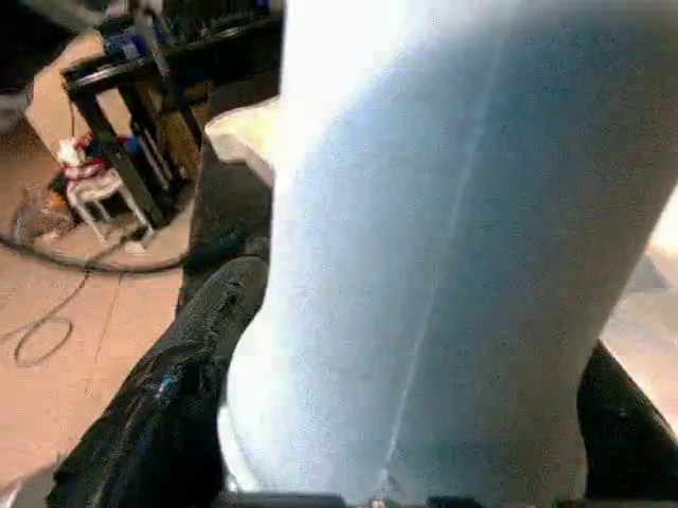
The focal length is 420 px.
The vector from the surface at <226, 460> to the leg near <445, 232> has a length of 2.1in.
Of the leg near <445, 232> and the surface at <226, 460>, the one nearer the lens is the leg near <445, 232>.
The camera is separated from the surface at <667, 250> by 7.8in.
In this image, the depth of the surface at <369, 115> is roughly 1.7in.
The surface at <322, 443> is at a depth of 2.5in.
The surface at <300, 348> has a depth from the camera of 2.4in.
